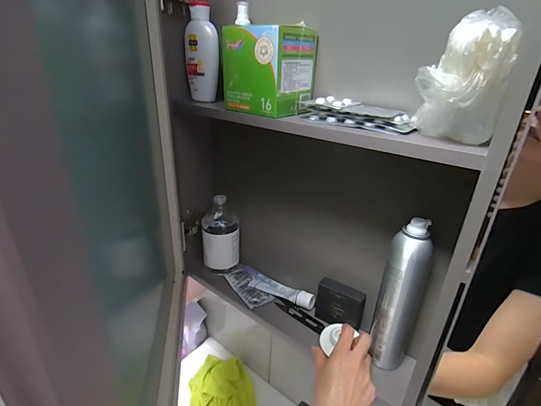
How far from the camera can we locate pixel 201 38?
0.483m

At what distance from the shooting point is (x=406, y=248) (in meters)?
0.396

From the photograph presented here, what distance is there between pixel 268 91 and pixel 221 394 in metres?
0.701

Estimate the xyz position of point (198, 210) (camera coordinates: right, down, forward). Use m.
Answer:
(-0.152, 0.015, 0.654)

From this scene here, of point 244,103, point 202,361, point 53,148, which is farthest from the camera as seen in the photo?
point 202,361

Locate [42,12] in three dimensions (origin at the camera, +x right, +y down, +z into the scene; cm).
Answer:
(-26.2, -21.9, 35.7)

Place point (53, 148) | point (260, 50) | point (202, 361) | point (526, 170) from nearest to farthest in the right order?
point (260, 50), point (53, 148), point (526, 170), point (202, 361)

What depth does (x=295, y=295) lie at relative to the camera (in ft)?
1.886

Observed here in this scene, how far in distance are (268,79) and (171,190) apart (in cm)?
26.4

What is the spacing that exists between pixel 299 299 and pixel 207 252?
0.665ft

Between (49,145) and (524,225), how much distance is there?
840mm

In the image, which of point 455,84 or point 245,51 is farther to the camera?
point 245,51

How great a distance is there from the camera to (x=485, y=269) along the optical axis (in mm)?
621

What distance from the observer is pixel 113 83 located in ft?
1.721

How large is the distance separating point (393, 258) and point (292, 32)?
312 millimetres

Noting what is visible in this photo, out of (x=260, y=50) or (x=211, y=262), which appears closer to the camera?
(x=260, y=50)

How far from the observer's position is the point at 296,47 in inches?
15.34

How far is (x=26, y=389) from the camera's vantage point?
4.24 inches

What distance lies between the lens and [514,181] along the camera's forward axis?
1.917 ft

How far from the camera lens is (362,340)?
436mm

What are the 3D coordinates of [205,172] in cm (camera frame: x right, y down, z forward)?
(-13.3, -6.3, 64.1)

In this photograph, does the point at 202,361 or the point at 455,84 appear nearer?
the point at 455,84

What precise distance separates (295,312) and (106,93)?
50.2 centimetres
